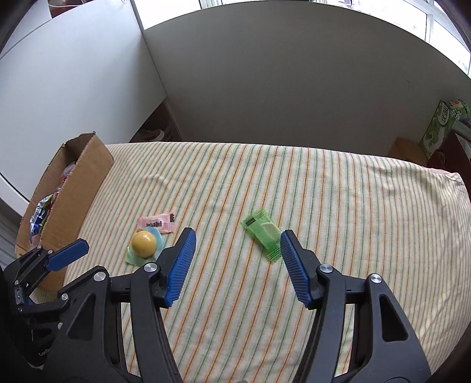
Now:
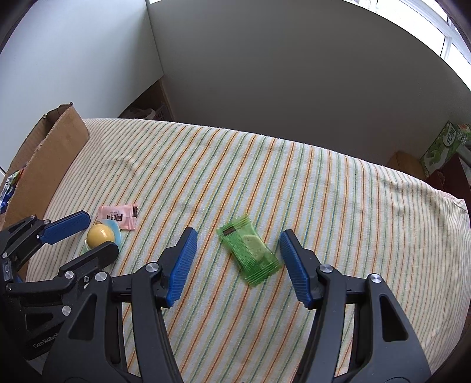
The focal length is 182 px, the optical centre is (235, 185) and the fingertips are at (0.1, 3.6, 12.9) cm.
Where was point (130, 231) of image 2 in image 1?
[170, 233]
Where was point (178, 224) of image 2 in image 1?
[210, 222]
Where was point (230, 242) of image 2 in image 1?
[252, 230]
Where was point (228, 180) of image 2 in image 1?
[244, 183]
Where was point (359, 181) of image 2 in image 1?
[351, 171]
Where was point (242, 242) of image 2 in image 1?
[262, 228]
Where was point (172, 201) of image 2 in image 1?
[202, 205]
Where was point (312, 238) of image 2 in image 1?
[315, 220]
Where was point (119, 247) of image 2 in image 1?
[161, 247]
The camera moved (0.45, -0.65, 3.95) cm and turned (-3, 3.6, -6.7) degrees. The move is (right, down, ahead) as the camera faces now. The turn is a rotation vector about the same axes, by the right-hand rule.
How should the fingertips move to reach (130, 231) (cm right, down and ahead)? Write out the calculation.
Match in image 1: (170, 233)
Lens distortion: too large to triangulate
Depth by eye ≈ 12.4 cm
Right of the camera ≈ -8.4 cm
Down from the camera ≈ 3.6 cm
From the fingertips = (right, down, depth) - fingertips = (-8.4, 3.6, 12.4) - (0.1, 3.6, 12.9) = (-8.5, 0.0, -0.5) cm
Between the fingers? no
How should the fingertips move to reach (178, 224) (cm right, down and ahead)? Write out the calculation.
Match in image 1: (210, 222)
Lens distortion: too large to triangulate
Depth by eye ≈ 12.7 cm
Right of the camera ≈ -4.2 cm
Down from the camera ≈ 2.8 cm
From the fingertips = (right, down, depth) - fingertips = (-4.2, 2.8, 12.7) - (0.1, 3.6, 12.9) = (-4.3, -0.8, -0.2) cm
Between the fingers? maybe
